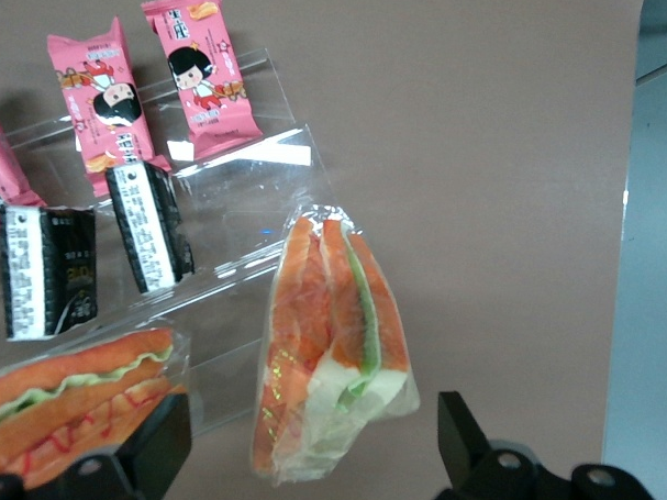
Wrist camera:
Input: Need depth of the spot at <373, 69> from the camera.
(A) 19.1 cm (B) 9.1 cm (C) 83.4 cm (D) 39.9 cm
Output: (D)
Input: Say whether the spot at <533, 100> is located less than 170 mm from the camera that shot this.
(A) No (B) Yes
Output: (A)
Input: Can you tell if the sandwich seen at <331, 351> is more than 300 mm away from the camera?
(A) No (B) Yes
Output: (A)
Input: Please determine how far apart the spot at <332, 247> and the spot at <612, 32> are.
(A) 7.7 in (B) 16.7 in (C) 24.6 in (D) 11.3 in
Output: (B)
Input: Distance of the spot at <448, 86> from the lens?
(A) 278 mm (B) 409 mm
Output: (B)
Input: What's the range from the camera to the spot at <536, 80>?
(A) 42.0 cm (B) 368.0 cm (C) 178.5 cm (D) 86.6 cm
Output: (A)
